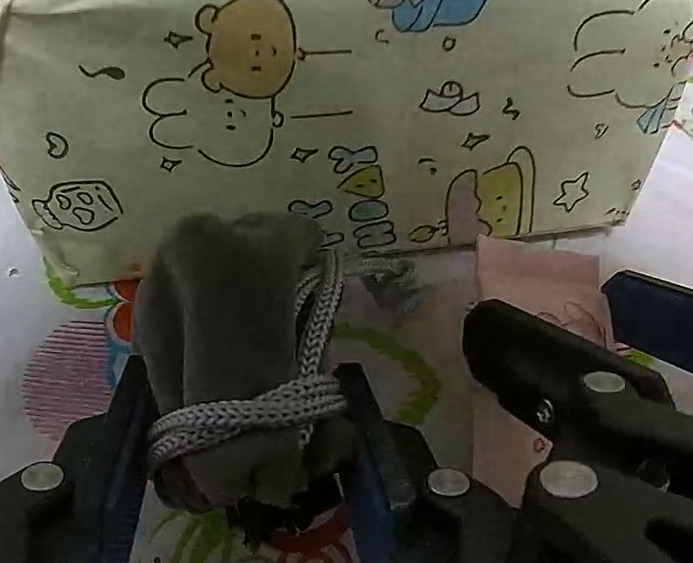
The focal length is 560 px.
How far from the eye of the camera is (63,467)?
74mm

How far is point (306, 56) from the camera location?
0.355ft

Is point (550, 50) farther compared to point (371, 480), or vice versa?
point (550, 50)

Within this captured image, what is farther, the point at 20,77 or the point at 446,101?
the point at 446,101

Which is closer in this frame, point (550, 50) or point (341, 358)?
point (550, 50)

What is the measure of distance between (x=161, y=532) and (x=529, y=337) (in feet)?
0.304

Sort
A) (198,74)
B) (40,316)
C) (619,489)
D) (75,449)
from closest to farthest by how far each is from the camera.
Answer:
(619,489) < (75,449) < (198,74) < (40,316)

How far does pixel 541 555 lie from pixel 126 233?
12.3 cm

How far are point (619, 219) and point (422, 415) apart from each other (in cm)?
10.6

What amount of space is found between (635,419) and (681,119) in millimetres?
262

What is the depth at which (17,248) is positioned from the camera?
16.6cm

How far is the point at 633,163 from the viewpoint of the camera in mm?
167

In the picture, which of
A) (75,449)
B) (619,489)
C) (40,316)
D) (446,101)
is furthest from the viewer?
(40,316)

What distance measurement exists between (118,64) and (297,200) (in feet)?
0.194

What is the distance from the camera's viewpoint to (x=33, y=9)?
0.272 ft

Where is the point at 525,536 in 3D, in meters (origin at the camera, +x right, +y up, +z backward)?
(0.021, -0.029, -0.057)

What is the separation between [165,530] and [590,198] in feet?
0.525

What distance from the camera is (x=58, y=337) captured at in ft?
0.485

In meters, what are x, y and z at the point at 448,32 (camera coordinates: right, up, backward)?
(0.024, 0.053, -0.113)

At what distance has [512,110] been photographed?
0.135m

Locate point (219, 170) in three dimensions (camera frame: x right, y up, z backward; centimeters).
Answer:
(-3.0, 2.7, -13.0)

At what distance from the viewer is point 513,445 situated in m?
0.122

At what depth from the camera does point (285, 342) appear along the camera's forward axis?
9.1 cm
